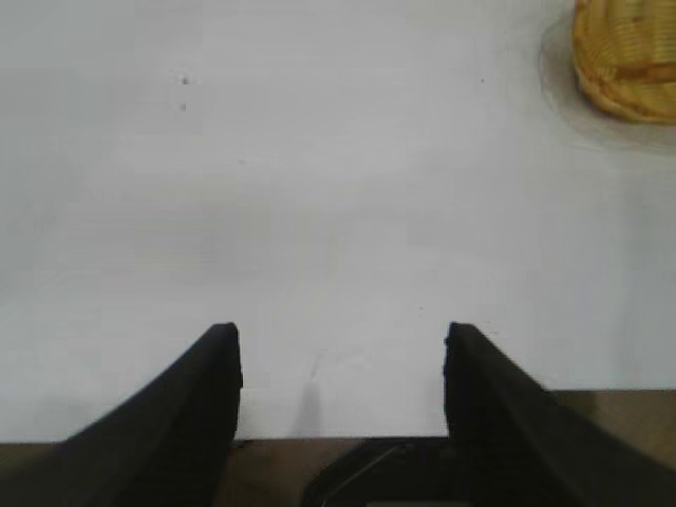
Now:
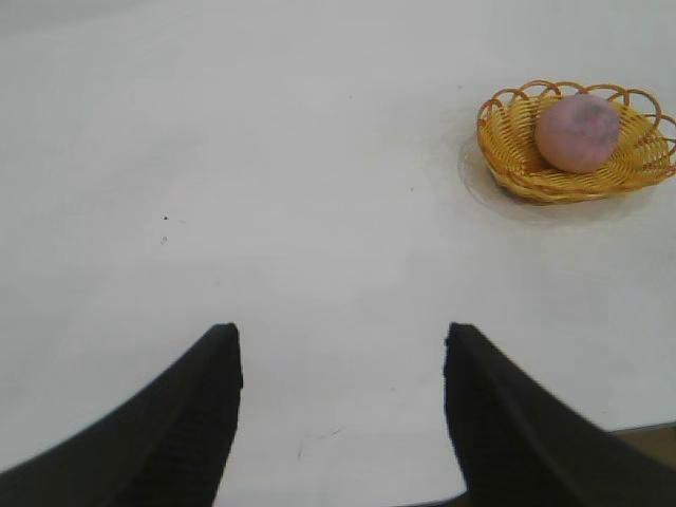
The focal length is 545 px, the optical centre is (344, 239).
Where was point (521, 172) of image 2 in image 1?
[610, 78]
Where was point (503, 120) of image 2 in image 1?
[604, 6]
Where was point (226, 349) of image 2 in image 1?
on the gripper
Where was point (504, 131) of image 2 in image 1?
[603, 20]
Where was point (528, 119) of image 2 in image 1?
[636, 9]
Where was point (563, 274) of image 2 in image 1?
[632, 210]
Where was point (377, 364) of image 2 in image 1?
[406, 288]
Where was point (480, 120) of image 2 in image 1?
[579, 4]
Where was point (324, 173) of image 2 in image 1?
[374, 47]
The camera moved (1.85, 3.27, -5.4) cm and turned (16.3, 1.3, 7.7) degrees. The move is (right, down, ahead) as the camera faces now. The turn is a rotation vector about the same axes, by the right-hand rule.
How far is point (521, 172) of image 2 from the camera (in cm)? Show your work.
Match in image 1: (610, 78)
Lens distortion: small
Without the rotation = (610, 78) rotated by (-16.3, -1.3, -7.7) degrees = (570, 207)
Parallax in x = 570 - 521 = 49 px
Pixels from centre = 570 - 344 = 226 px
Depth = (focal length × move right - pixels from centre × move ahead) / parallax = (545 × 1.85 - 226 × (-5.4)) / 49 = (1008.25 - (-1220.4)) / 49 = 2228.65 / 49 = 45.5 cm
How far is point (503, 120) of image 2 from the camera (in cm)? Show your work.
Match in image 1: (604, 6)
Lens distortion: small
Without the rotation = (604, 6) rotated by (-16.3, -1.3, -7.7) degrees = (548, 146)
Parallax in x = 548 - 503 = 45 px
Pixels from centre = 548 - 344 = 204 px
Depth = (focal length × move right - pixels from centre × move ahead) / parallax = (545 × 1.85 - 204 × (-5.4)) / 45 = (1008.25 - (-1101.6)) / 45 = 2109.85 / 45 = 46.9 cm
